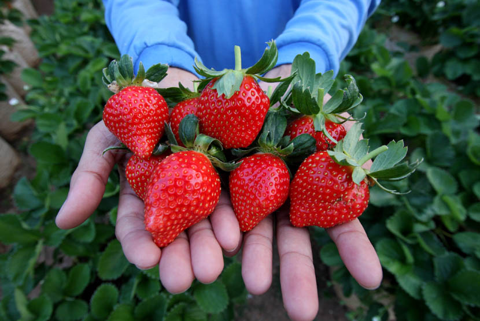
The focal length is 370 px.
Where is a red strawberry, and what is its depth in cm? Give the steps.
Pixel: (235, 100)
Endpoints: (219, 140), (269, 43)
Apparent span = sqrt((269 - 219)^2 + (140 - 43)^2) = 109 px
True span: about 5.7 cm
Depth = focal length * true span / apparent span = 370 * 5.7 / 109 = 19.3 cm
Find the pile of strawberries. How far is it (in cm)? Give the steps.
Pixel: (244, 145)
Endpoints: (107, 127), (417, 164)
Apparent span = sqrt((417 - 107)^2 + (164 - 127)^2) = 312 px
True span: about 17.0 cm
Depth = focal length * true span / apparent span = 370 * 17.0 / 312 = 20.2 cm
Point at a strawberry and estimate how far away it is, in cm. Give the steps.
Pixel: (184, 185)
Endpoints: (158, 246), (205, 135)
Apparent span = sqrt((205 - 158)^2 + (246 - 135)^2) = 121 px
True span: about 6.2 cm
Depth = focal length * true span / apparent span = 370 * 6.2 / 121 = 19.0 cm
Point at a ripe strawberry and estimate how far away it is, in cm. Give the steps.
Pixel: (343, 180)
Endpoints: (290, 212), (403, 146)
Apparent span = sqrt((403 - 290)^2 + (212 - 146)^2) = 131 px
True span: about 6.9 cm
Depth = focal length * true span / apparent span = 370 * 6.9 / 131 = 19.5 cm
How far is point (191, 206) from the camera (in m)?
0.190
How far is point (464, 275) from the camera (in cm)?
28.9
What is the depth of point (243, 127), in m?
0.199
